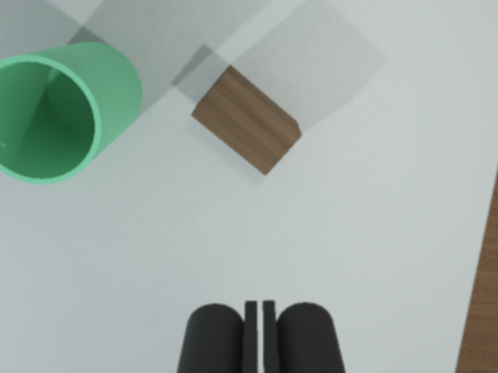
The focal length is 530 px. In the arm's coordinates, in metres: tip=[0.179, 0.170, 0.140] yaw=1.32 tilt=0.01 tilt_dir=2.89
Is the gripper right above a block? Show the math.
Block: pixel (247, 120)
Going straight down, the gripper lands at: (257, 118)
Error right in the image ~ -0.006 m
Error up in the image ~ -0.001 m
Image right, in the arm's axes = (cos(yaw), sin(yaw)) = (cos(1.32), sin(1.32)) = (0.248, 0.969)
Image up, in the arm's axes = (-sin(yaw), cos(yaw)) = (-0.969, 0.248)
Move = error right * image right + error up * image up = -0.006 * (0.248, 0.969) + (-0.001) * (-0.969, 0.248) = (-0.001, -0.006) m
Goal = tip + move = (0.179, 0.170) + (-0.001, -0.006) = (0.178, 0.164) m
Length of the move = sqrt((-0.001)**2 + (-0.006)**2) = 0.006 m
Lined up (within 0.02 m)? 0.006 < 0.02, so yes
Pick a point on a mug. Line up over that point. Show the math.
Mug: pixel (50, 111)
Going straight down, the gripper lands at: (257, 118)
Error right in the image ~ -0.137 m
Error up in the image ~ -0.001 m
Image right, in the arm's axes = (cos(yaw), sin(yaw)) = (cos(1.32), sin(1.32)) = (0.248, 0.969)
Image up, in the arm's axes = (-sin(yaw), cos(yaw)) = (-0.969, 0.248)
Move = error right * image right + error up * image up = -0.137 * (0.248, 0.969) + (-0.001) * (-0.969, 0.248) = (-0.033, -0.133) m
Goal = tip + move = (0.179, 0.170) + (-0.033, -0.133) = (0.146, 0.037) m
Length of the move = sqrt((-0.033)**2 + (-0.133)**2) = 0.137 m
Lined up before the move (within 0.02 m)? 0.137 >= 0.02, so no
